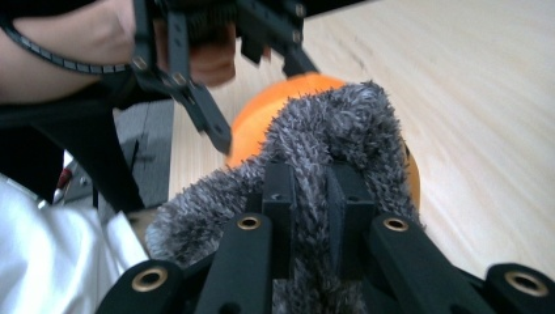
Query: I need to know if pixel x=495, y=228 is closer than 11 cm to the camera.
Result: no
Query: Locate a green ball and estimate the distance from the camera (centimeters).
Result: I can't answer that: there isn't a green ball in the photo.
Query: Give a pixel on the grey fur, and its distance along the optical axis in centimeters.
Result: x=327, y=151, 9.8 cm
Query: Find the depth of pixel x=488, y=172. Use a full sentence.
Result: The depth of pixel x=488, y=172 is 23.7 cm.
